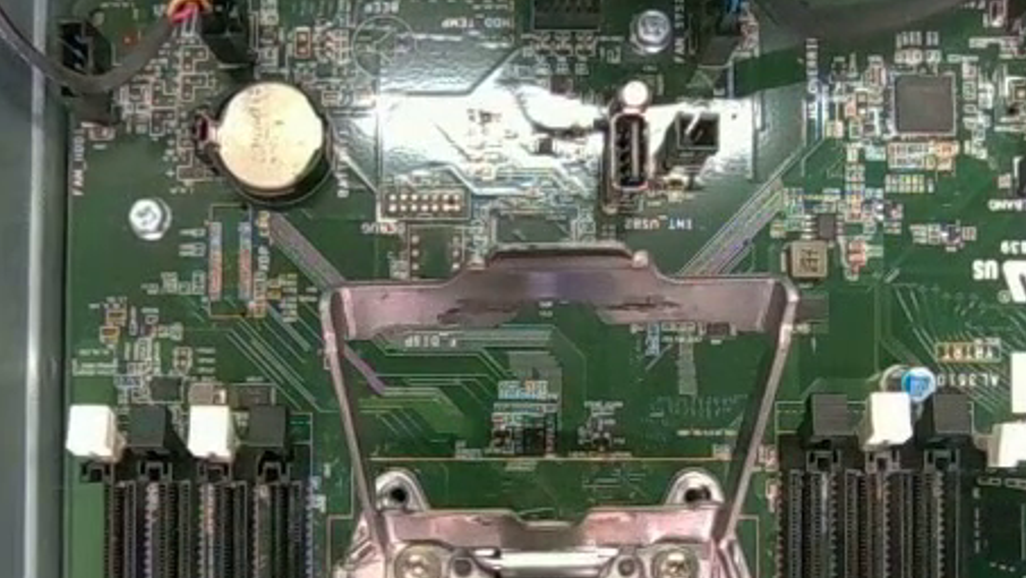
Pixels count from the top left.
Operator: Picture-wise, is the chip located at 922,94 up or down from the motherboard located at 556,343?
Robot: up
Operator: From the camera's view, to reach the motherboard located at 556,343, which way must the chip travel horizontally?
Robot: left
Operator: I'm curious, is the chip narrower than 1 inch? (yes/no)
Robot: yes
